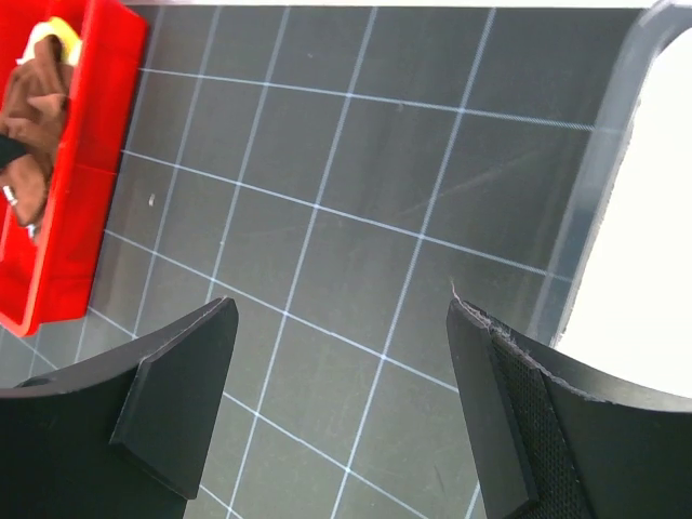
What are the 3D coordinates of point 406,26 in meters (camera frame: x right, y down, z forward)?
(0.052, -0.206, 0.372)

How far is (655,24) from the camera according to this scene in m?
0.284

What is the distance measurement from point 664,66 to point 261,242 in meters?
0.356

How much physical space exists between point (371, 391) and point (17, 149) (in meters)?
0.503

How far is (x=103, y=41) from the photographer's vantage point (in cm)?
49.3

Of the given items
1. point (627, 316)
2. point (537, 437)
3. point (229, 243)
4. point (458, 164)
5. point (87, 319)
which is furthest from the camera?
point (87, 319)

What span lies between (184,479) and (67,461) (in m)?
0.049

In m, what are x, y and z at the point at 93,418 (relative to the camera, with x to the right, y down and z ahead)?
(-0.041, 0.026, 0.068)

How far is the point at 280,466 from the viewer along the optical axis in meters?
0.408

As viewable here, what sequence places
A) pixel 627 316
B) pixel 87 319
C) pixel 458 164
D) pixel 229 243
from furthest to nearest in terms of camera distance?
pixel 87 319 → pixel 229 243 → pixel 458 164 → pixel 627 316

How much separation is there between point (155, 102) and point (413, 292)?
1.352 ft

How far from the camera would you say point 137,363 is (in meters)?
0.085

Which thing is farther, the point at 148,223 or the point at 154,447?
the point at 148,223

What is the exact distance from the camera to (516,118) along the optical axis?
0.323 m

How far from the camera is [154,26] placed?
541mm

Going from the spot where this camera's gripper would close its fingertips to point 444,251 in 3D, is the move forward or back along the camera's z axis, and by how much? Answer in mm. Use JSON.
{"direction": "forward", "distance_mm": 195}

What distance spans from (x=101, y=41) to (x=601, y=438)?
0.609m

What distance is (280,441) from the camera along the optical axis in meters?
0.409

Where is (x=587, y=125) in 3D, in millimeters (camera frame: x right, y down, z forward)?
(172, -95, 300)

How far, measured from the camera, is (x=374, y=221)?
37.5cm

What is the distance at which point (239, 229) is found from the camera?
0.450m

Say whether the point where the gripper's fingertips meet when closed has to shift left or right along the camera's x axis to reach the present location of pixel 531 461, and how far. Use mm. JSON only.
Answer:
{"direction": "right", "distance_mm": 40}

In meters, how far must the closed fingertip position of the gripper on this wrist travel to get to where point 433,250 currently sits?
0.213

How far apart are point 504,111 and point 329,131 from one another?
6.25 inches

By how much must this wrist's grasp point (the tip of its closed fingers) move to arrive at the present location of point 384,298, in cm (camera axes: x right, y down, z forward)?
(3.5, 1.7, 21.7)

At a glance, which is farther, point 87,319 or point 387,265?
point 87,319

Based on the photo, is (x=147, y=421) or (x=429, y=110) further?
(x=429, y=110)
